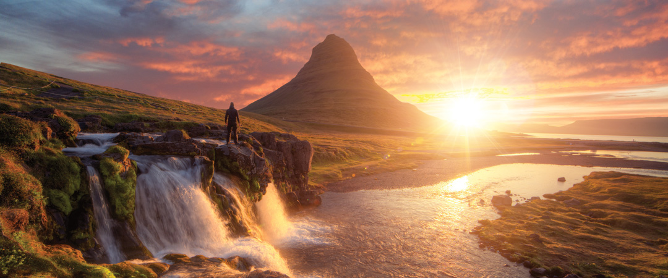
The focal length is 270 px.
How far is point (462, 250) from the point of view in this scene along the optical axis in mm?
19531

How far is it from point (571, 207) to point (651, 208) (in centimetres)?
631

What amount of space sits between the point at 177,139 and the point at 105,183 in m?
8.48

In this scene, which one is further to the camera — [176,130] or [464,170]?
[464,170]

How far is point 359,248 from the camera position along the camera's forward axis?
19.6 m

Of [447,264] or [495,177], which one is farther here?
[495,177]

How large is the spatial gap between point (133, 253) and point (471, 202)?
33.1 meters

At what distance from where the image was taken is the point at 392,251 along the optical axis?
19.3 m

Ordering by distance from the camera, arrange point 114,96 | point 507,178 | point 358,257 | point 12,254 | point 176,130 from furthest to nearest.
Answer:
point 114,96 > point 507,178 > point 176,130 > point 358,257 > point 12,254

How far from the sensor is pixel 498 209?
95.9 feet

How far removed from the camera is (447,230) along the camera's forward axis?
23250mm

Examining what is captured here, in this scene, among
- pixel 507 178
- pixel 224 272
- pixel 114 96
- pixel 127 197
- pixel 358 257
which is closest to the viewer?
pixel 224 272

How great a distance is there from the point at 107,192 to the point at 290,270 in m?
11.4

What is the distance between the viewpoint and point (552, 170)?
59344 mm

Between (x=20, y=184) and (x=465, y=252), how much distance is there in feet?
81.3

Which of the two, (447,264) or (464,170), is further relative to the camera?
(464,170)

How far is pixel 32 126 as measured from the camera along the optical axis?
46.7ft

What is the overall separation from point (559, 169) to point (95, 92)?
110 metres

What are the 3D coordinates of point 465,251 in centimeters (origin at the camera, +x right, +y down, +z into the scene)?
(958, 823, 1936)

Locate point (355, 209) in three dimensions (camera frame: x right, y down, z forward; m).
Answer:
(2.35, 7.78, 29.19)

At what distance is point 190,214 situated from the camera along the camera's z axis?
1764 cm

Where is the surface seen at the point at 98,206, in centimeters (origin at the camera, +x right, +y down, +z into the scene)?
(-1263, 363, 1425)

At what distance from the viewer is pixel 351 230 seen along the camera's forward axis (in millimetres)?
23062
